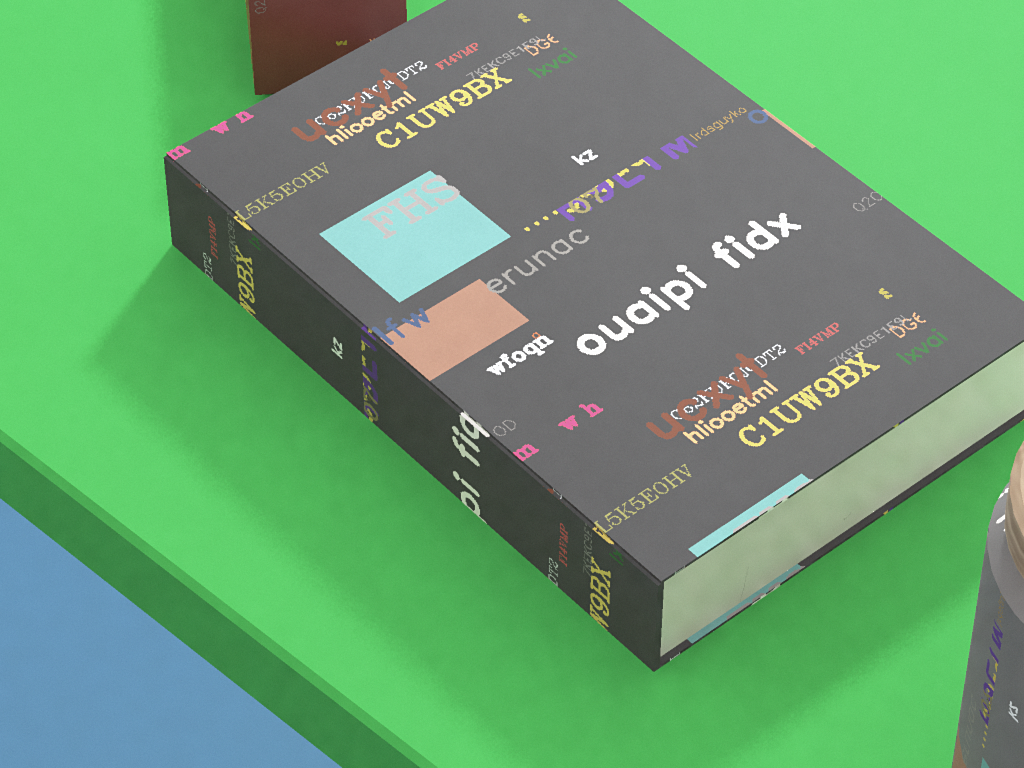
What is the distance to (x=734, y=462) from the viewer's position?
2.869 ft

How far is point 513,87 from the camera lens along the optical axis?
972mm

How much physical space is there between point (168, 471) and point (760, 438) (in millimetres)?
159

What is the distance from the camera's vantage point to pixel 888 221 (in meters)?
0.935

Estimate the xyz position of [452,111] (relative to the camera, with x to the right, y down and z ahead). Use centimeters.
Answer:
(-1.7, -7.6, 96.5)

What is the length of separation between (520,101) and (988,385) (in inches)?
6.19

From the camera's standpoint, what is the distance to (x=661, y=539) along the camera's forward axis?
85.7 centimetres

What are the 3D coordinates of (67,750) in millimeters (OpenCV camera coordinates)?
(-221, 182, 1724)

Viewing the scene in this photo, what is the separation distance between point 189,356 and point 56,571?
87.6 cm

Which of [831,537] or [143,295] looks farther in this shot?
[143,295]

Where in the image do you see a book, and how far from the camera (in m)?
[604,302], 0.914 m

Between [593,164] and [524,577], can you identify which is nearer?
[524,577]

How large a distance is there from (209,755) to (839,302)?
86.7cm

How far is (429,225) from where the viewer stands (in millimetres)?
934

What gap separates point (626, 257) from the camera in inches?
36.43

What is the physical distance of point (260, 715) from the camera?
174.0 centimetres

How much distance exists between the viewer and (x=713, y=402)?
889 mm
